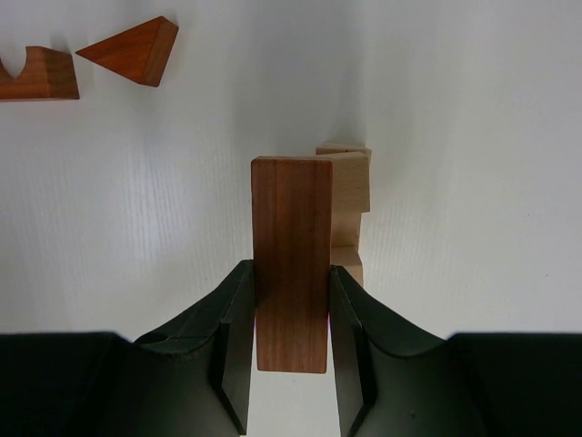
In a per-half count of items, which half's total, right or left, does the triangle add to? left
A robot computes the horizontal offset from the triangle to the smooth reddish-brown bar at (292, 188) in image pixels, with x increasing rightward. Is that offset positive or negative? positive
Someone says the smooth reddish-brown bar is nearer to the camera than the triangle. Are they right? yes
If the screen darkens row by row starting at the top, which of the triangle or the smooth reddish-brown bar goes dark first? the triangle
